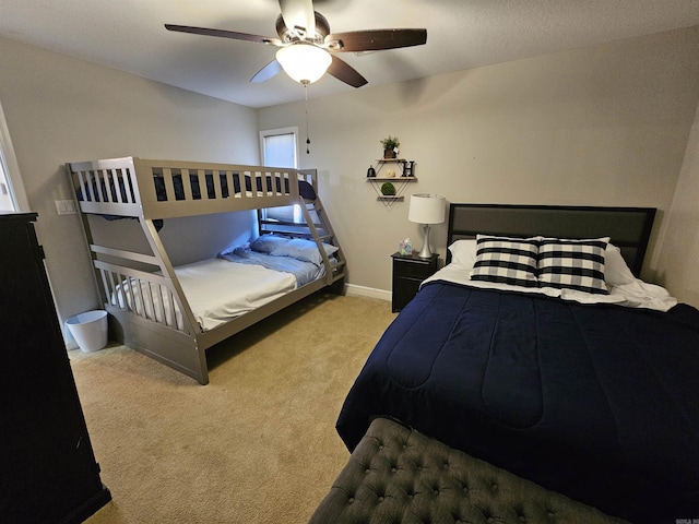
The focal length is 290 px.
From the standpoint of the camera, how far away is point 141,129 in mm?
2867

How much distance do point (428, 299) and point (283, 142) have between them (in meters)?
3.09

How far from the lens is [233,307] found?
2.31 meters

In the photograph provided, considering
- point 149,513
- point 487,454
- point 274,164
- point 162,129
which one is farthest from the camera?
point 274,164

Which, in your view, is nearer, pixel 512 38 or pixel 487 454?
pixel 487 454

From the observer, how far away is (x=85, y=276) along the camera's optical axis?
2.58 metres

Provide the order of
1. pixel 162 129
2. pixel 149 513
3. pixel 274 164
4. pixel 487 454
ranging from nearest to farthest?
pixel 487 454 < pixel 149 513 < pixel 162 129 < pixel 274 164

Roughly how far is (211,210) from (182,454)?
171cm

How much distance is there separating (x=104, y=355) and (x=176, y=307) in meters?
1.01

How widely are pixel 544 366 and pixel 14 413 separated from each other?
6.83 feet

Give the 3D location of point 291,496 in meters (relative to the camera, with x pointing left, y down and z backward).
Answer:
(0.27, 1.10, -1.36)

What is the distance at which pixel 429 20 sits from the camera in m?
1.87

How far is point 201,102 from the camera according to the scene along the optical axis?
132 inches

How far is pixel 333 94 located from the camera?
337cm

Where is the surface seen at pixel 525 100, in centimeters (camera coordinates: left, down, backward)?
(-155, -141, -254)

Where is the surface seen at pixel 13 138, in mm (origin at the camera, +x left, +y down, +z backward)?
(2478, -915, -2139)

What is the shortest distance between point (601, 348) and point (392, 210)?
2.33 metres

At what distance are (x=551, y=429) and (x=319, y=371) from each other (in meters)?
1.58

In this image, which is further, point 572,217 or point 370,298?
point 370,298

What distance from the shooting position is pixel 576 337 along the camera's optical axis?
1.47 meters

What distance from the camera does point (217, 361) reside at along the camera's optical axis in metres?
2.37

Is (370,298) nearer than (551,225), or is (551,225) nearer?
(551,225)

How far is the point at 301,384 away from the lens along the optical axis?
2.10 m
